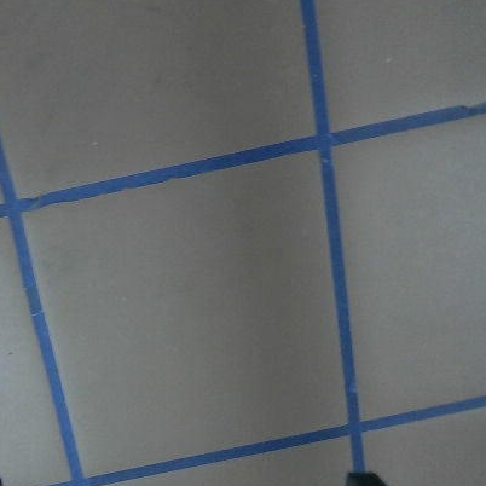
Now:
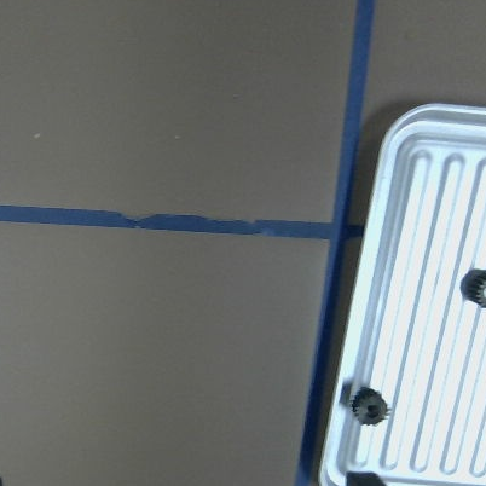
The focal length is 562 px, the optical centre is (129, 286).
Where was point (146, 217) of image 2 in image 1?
[484, 104]
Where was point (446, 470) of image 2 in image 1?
out of view
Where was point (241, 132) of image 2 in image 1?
out of view
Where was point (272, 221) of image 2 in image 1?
out of view
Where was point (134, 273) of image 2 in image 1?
[480, 154]
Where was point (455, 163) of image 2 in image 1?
out of view
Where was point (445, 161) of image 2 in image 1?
out of view
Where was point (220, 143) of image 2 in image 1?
out of view
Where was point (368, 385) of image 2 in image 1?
out of view
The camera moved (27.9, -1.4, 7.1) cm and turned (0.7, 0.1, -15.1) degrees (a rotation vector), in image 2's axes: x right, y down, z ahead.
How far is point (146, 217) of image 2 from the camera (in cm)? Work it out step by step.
Same point in image 1: (484, 104)
Lens distortion: small
With the camera's turn undone = (484, 104) rotated by (-0.7, -0.1, 15.1) degrees = (516, 210)
Parallax in x = 516 − 146 = 370 px
Pixels from centre = 516 − 129 = 387 px
Depth = (focal length × move right − pixels from centre × move ahead) / parallax = (562 × 27.9 − 387 × 7.1) / 370 = (15679.8 − 2747.7) / 370 = 12932.1 / 370 = 35.0 cm
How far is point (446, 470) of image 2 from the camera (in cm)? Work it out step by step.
Same point in image 1: out of view, so can't triangulate
Estimated depth ≈ 37.8 cm
